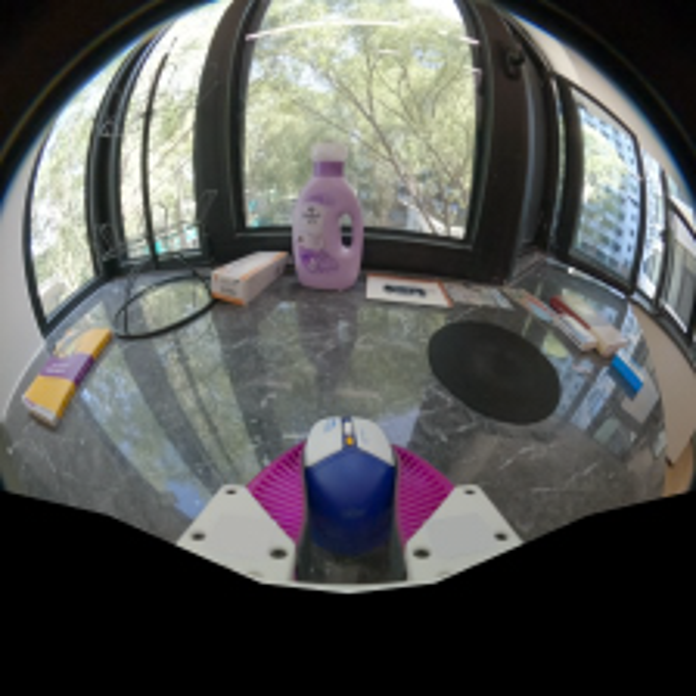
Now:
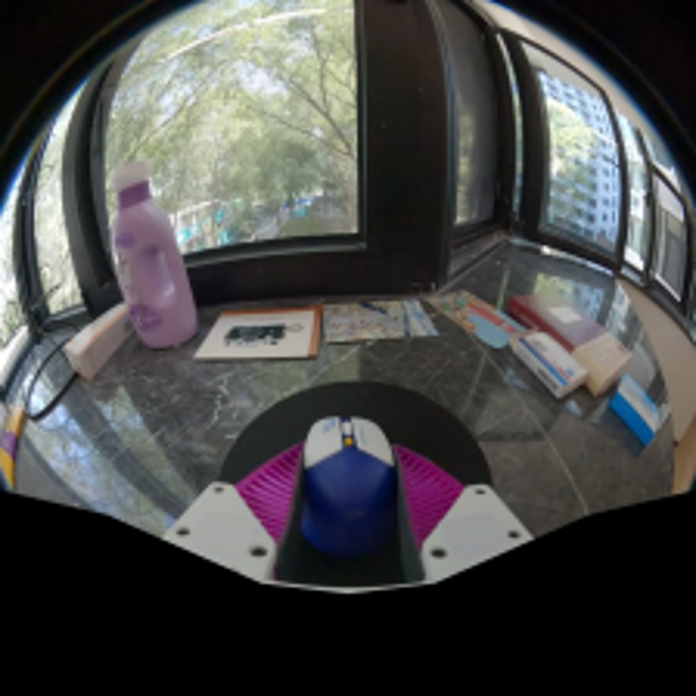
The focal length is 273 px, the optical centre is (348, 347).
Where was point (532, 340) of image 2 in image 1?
[565, 319]
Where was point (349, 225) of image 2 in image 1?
[458, 231]
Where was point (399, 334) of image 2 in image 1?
[493, 304]
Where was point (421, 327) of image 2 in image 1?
[503, 303]
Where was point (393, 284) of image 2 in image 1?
[482, 275]
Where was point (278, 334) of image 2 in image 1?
[421, 292]
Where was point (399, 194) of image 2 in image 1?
[496, 219]
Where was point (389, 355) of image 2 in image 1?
[492, 314]
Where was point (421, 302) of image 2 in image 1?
[498, 290]
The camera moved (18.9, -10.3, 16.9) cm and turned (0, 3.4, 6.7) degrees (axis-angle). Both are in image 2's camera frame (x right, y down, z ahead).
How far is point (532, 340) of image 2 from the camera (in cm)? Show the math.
Same point in image 1: (565, 319)
Lens distortion: too large to triangulate
Depth ≈ 29.7 cm
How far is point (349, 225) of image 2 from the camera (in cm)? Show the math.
Same point in image 1: (458, 231)
Lens distortion: too large to triangulate
Depth ≈ 40.6 cm
